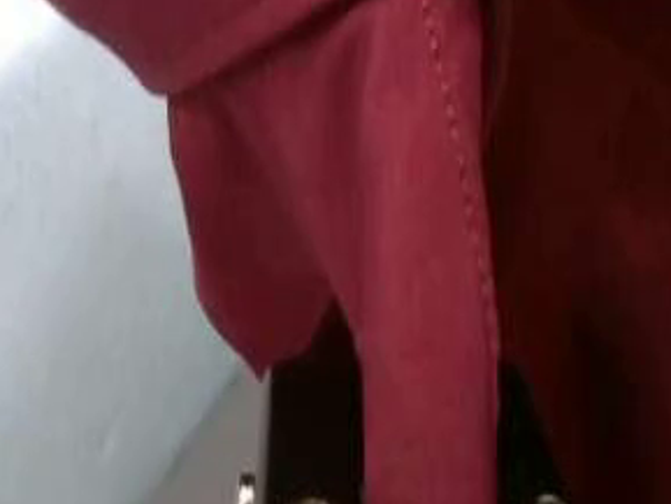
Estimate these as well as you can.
Prompt: Does the point at [42, 493] lie beyond 100 cm of the camera? Yes or no?
Response: no

Prompt: Is the point at [124, 108] in excess of 30 cm from the lens? Yes or no?
Response: yes

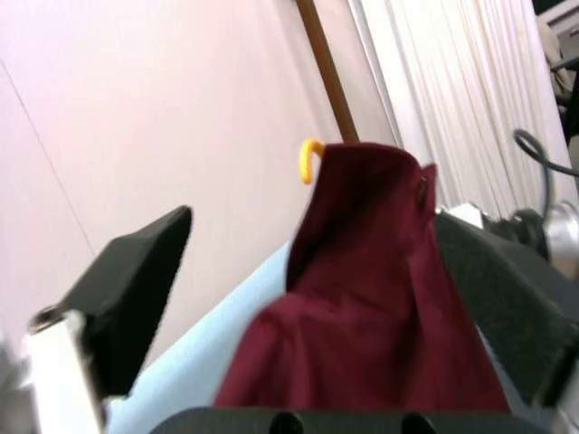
Prompt: Does the point at [186, 272] lie beyond 50 cm of the camera? Yes or no?
Response: yes

Prompt: Is the point at [183, 297] in excess of 40 cm from the lens? Yes or no?
Response: yes

